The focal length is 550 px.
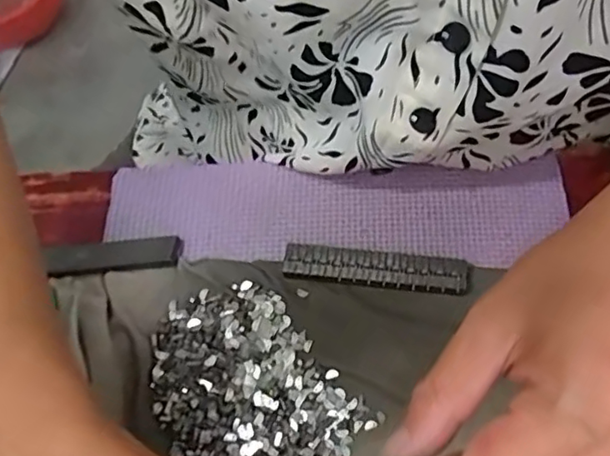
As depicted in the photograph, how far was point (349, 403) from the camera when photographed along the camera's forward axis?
274mm

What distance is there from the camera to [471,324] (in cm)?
17.1

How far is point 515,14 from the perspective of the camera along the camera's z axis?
7.80 inches

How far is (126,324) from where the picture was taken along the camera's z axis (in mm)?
298

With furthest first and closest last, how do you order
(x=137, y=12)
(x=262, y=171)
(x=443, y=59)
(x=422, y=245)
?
(x=262, y=171), (x=422, y=245), (x=137, y=12), (x=443, y=59)

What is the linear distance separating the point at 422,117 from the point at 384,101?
0.063 ft

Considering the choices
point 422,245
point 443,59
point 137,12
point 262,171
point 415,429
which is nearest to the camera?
point 415,429

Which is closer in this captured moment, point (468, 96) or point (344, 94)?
point (468, 96)

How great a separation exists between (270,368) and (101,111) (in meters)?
0.977

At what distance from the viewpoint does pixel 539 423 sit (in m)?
0.131

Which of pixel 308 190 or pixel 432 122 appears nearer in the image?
pixel 432 122

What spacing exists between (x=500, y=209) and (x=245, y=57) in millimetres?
164

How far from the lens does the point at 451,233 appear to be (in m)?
0.313

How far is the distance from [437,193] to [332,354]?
115 millimetres

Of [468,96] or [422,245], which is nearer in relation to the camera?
[468,96]

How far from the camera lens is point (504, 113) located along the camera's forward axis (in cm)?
23.3

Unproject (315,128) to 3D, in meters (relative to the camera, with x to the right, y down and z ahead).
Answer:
(0.007, -0.056, 0.319)

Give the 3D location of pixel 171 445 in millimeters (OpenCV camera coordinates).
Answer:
(-63, 106, 274)

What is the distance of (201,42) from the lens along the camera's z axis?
28.3 centimetres

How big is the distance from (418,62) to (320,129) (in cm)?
8.8

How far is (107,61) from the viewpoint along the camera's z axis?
3.706 feet

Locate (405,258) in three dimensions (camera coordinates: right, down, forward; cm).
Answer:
(5.5, 1.7, 29.7)

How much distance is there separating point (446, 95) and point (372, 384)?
0.146 m
